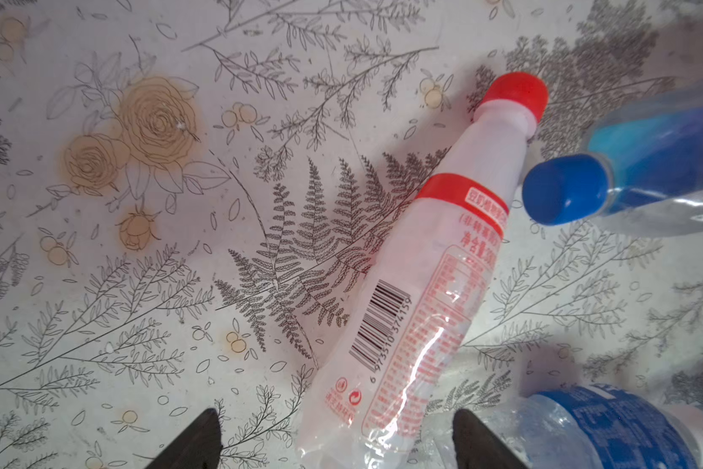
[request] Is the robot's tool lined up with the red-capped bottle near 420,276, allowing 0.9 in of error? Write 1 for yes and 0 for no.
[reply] 0
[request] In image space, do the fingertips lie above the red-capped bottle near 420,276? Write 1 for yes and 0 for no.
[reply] 0
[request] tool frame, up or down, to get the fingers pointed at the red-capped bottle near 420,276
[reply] up
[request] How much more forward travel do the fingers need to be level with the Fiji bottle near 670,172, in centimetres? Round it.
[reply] 7
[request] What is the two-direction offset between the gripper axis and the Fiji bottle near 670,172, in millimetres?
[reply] right: 152, then up: 62
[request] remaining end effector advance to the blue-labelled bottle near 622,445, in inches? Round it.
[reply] 1
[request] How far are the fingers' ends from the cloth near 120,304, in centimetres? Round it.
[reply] 15
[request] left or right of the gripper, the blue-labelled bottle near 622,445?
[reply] right
